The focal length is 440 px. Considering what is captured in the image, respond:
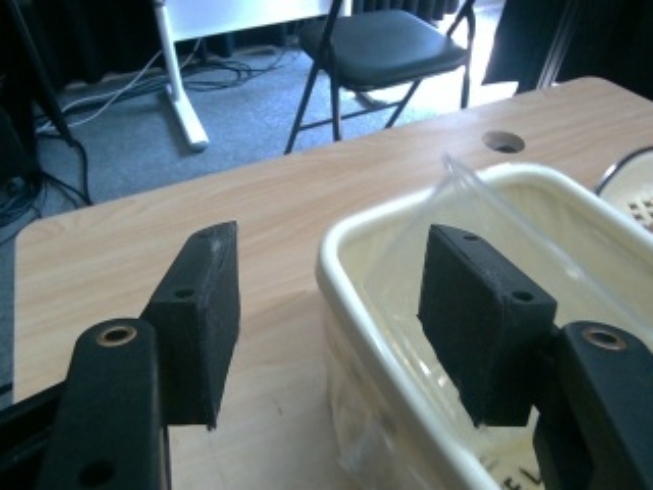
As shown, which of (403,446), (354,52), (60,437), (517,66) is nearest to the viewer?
(60,437)

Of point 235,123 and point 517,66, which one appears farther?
point 235,123

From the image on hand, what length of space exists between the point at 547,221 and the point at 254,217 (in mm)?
272

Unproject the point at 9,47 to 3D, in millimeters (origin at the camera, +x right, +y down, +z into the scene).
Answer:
(-1023, -636, 1343)

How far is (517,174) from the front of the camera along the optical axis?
0.868ft

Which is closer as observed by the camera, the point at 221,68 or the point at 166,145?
the point at 166,145

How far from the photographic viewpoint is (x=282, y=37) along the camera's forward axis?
218.3 cm

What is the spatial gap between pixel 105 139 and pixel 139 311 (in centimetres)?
153.1

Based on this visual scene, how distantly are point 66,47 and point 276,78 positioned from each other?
2.949 ft

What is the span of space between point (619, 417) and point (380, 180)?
451mm

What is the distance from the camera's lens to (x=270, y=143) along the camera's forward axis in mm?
1635

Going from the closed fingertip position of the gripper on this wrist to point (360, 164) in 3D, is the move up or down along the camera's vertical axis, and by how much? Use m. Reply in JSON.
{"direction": "up", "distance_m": 0.101}

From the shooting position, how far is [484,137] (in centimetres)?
56.2

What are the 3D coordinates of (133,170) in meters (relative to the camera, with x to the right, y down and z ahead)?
(-0.680, -0.263, 1.511)

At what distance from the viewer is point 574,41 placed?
142.7cm

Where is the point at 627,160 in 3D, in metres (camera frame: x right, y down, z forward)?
(0.199, -0.056, 0.309)

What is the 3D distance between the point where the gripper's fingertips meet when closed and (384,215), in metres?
0.127

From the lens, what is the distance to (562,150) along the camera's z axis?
1.789ft

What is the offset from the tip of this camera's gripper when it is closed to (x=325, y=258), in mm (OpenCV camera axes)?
(-1, -1, 95)

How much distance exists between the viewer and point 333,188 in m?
0.484

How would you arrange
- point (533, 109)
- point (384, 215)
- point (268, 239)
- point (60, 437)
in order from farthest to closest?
1. point (533, 109)
2. point (268, 239)
3. point (384, 215)
4. point (60, 437)

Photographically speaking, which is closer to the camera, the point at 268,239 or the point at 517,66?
the point at 268,239

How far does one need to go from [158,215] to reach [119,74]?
183.9 cm

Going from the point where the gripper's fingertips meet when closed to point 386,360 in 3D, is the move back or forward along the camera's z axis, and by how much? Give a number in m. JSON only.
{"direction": "forward", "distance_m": 0.060}

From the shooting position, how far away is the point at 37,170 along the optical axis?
140.0 centimetres

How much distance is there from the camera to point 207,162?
1.549 meters

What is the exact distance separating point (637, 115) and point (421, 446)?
62.5cm
